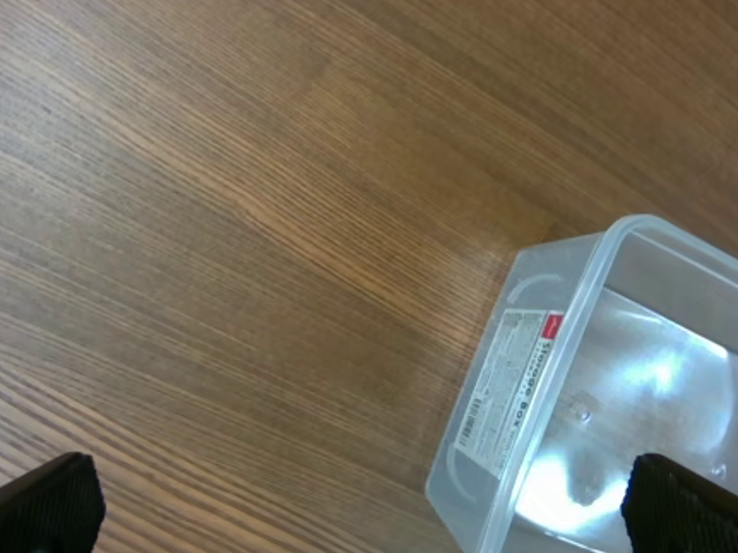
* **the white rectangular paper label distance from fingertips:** 7.6 inches
